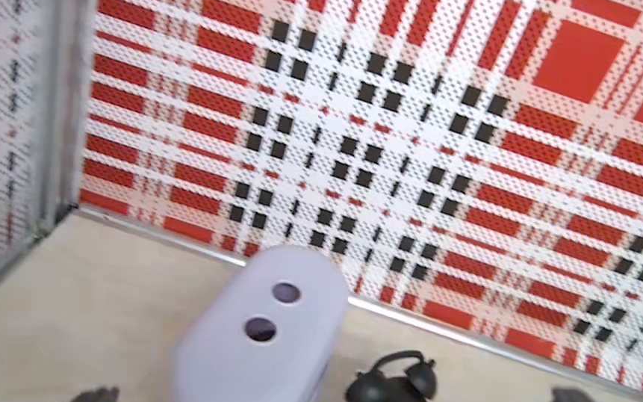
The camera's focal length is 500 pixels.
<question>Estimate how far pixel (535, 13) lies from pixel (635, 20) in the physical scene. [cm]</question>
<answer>approx. 10 centimeters</answer>
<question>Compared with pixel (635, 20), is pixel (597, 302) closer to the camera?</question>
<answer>no</answer>
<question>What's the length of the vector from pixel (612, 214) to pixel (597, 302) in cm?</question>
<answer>approx. 13 centimeters</answer>
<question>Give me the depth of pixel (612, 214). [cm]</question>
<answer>approx. 60 centimeters</answer>
